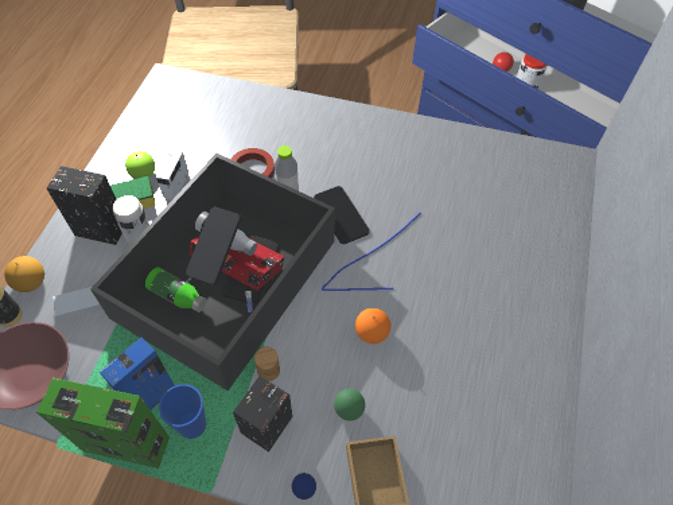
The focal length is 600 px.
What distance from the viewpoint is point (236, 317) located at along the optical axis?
47.94 inches

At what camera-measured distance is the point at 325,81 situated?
2.577 meters

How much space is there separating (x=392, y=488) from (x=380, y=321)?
0.297 metres

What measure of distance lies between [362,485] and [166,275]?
0.555 m

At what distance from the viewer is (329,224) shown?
1.239 metres

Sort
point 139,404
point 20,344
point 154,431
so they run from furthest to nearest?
point 20,344, point 154,431, point 139,404

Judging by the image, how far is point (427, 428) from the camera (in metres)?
1.103

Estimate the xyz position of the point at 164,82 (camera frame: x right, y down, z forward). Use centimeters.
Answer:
(-46.1, -45.6, 160.9)

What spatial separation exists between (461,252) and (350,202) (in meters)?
0.269

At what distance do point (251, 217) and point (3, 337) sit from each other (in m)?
0.559

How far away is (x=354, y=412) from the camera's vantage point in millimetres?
1070

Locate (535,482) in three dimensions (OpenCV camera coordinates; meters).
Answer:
(0.341, 0.397, 1.056)

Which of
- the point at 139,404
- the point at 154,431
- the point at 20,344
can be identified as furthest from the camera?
the point at 20,344

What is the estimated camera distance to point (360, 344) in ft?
3.918

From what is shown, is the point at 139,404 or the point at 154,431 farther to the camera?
the point at 154,431

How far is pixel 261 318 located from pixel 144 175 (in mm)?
504

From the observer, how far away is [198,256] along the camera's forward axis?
1.193m

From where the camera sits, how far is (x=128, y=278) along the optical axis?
119.7 cm

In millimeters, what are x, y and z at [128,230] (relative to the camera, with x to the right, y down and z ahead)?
(-440, -46, 1261)

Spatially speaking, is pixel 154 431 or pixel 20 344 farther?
pixel 20 344

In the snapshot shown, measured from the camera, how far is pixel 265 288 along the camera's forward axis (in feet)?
4.120

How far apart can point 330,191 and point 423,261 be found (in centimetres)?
27.2
